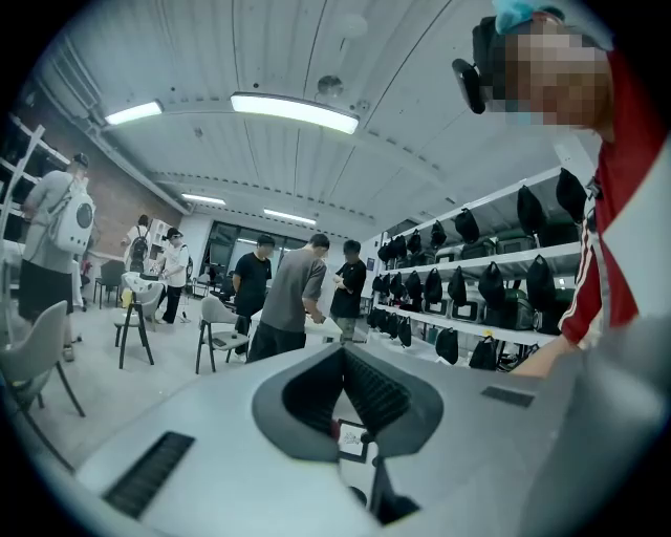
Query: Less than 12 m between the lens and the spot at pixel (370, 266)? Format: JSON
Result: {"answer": true}
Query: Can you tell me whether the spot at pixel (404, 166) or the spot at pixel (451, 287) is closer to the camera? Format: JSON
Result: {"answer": "spot at pixel (451, 287)"}
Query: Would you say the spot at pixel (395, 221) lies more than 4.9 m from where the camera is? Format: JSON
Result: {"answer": false}
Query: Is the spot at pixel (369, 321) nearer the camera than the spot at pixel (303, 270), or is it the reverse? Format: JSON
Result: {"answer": "spot at pixel (303, 270)"}
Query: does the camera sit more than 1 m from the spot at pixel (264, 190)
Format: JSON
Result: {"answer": true}
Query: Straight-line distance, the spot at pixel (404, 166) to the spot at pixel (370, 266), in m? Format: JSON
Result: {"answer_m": 3.53}
